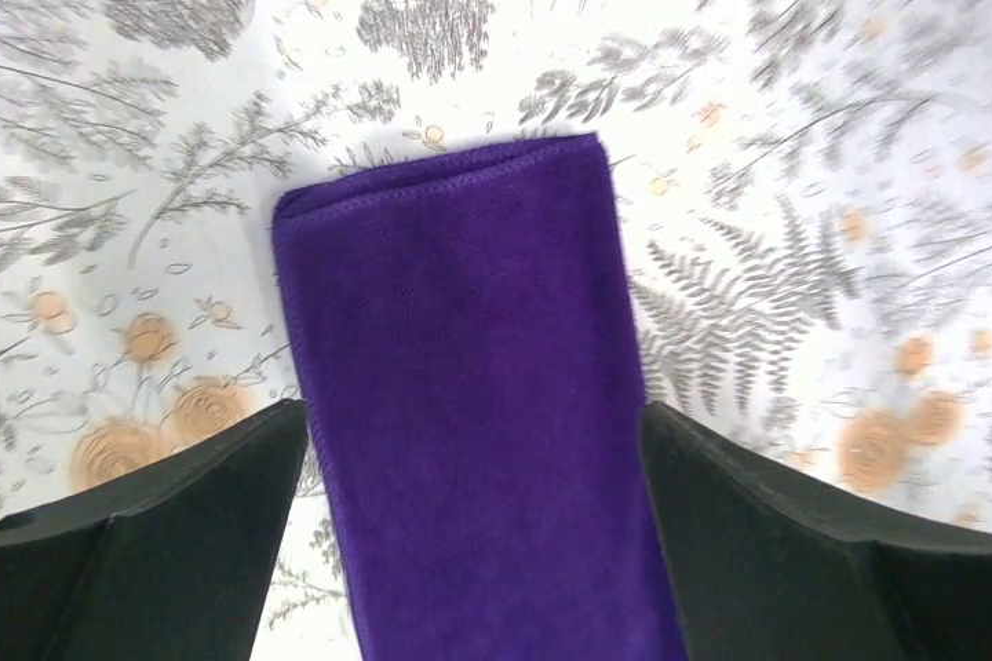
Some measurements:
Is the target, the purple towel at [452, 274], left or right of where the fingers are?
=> Left.
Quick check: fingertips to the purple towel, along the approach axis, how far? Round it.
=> 10 centimetres.
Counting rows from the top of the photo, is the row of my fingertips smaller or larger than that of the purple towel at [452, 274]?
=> Larger.
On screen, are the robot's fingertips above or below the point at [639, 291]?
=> Below.
